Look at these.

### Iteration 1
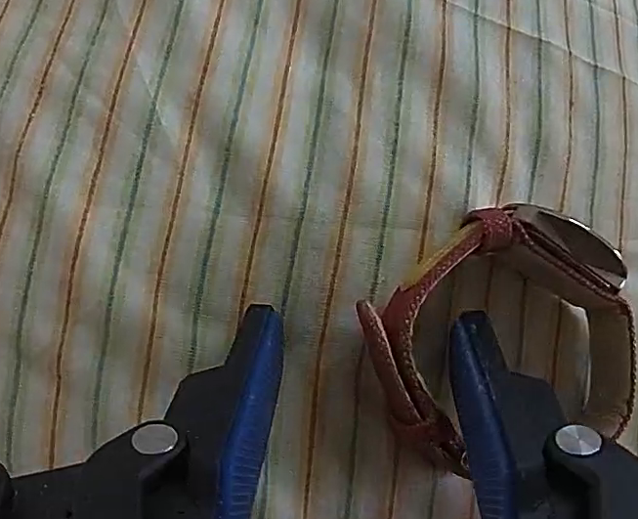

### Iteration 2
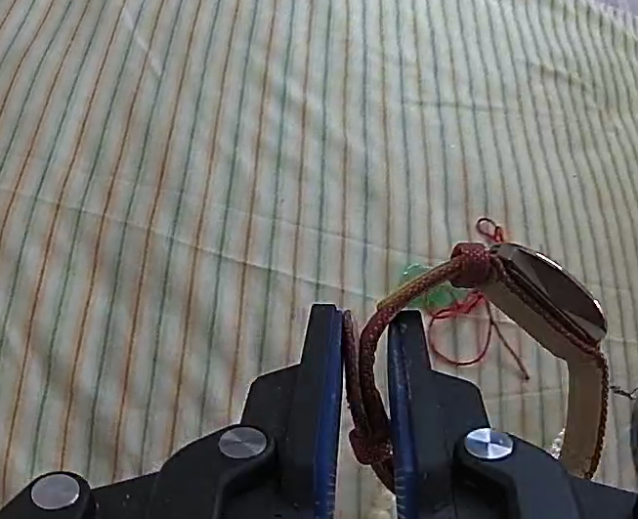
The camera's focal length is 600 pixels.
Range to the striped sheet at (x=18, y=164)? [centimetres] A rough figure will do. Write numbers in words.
Twenty-one centimetres
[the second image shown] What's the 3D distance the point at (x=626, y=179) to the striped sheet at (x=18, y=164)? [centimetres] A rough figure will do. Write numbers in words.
Twenty-nine centimetres
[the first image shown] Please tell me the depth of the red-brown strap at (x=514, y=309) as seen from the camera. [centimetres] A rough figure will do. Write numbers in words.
Thirteen centimetres
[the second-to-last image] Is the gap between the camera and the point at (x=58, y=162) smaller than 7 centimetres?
No
